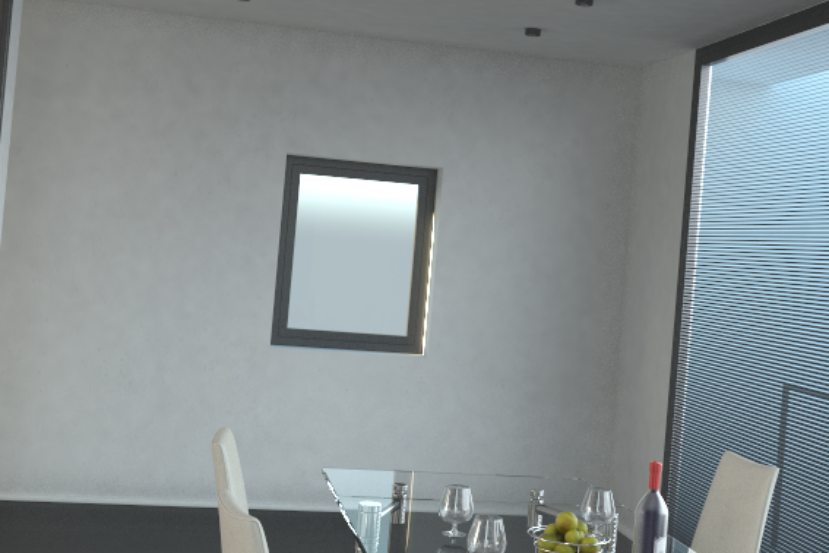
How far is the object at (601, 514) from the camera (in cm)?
373.1
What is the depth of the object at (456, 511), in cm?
358.9
